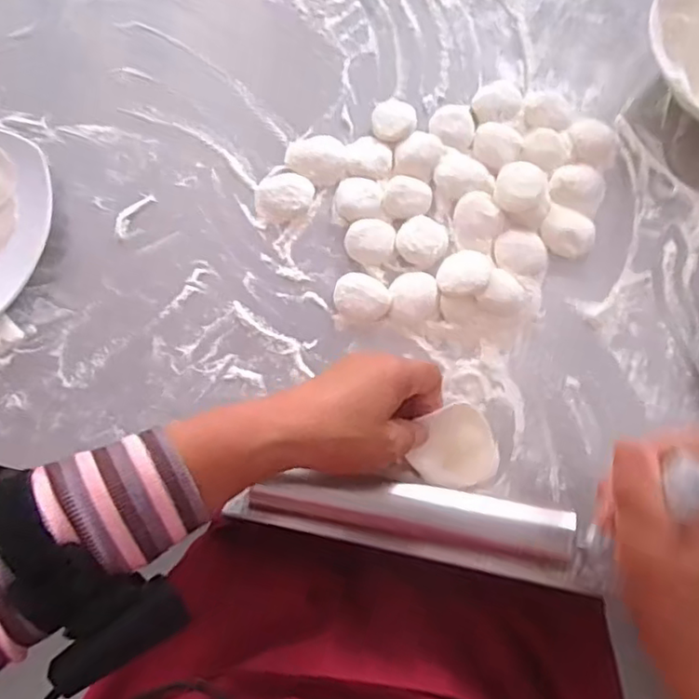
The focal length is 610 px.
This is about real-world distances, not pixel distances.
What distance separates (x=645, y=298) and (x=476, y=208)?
0.139 meters

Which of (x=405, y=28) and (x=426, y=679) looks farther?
(x=405, y=28)

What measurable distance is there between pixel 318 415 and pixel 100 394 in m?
0.196

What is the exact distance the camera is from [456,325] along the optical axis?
0.441m

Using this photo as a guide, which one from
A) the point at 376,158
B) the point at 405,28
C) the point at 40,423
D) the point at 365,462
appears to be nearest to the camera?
the point at 365,462

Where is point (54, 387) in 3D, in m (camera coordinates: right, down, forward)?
(-0.214, 0.027, 0.435)

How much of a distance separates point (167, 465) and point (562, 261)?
32.0 centimetres

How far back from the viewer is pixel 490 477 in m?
0.414

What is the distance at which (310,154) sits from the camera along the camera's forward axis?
47.5cm

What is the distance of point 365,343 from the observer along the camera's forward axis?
44.2 cm

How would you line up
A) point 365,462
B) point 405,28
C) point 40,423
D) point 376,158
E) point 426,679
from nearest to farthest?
1. point 365,462
2. point 426,679
3. point 40,423
4. point 376,158
5. point 405,28

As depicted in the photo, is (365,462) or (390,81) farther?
(390,81)

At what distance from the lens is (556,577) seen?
0.398 meters

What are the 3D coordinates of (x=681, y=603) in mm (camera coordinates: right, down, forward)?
(163, 125, 304)

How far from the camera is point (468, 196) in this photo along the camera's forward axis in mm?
465

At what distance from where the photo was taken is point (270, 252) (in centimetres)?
46.4

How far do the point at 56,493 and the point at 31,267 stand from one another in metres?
0.240

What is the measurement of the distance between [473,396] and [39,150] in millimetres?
389

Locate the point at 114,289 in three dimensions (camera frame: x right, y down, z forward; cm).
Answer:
(-17.9, -4.6, 45.8)

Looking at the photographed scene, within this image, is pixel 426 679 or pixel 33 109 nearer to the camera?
pixel 426 679

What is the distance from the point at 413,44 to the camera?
51.9 centimetres

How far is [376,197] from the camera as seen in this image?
0.469 metres

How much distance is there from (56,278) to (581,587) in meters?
0.431
